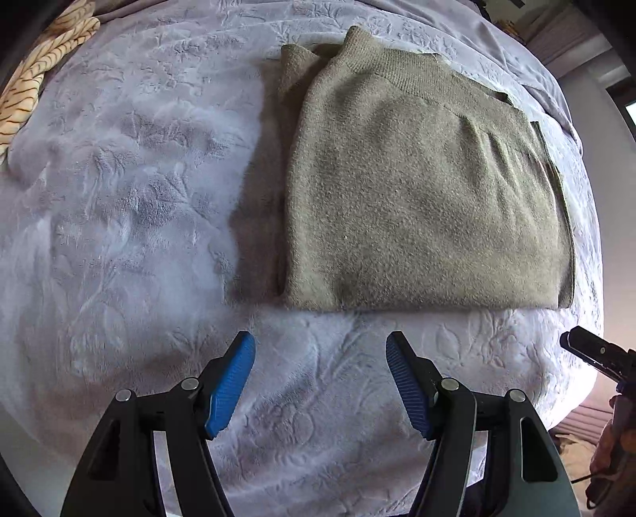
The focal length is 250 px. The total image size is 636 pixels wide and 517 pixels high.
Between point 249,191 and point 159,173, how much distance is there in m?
0.072

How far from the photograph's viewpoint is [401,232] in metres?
0.165

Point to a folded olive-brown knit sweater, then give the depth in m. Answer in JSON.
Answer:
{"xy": [421, 199], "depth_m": 0.170}

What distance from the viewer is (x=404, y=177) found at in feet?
0.540

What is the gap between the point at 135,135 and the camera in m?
0.135

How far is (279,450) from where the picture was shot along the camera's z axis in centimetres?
12.8

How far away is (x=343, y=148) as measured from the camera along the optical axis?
0.522ft

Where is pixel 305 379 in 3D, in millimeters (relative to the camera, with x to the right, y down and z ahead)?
(-9, 67, 140)

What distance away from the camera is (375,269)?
153mm

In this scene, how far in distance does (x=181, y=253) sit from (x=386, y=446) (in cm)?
18.9

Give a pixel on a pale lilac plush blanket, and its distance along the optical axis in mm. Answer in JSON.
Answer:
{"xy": [127, 207], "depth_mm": 131}

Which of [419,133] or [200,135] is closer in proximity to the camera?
[200,135]

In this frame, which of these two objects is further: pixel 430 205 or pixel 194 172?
pixel 430 205

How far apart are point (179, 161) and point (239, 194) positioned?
0.056m

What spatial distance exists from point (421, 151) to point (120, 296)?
246mm

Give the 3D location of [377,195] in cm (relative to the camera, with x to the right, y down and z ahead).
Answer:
(4.0, -5.2, 16.3)

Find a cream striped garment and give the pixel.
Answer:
[26, 83]

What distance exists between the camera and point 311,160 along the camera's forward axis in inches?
6.08

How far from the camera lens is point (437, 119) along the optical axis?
0.178 metres
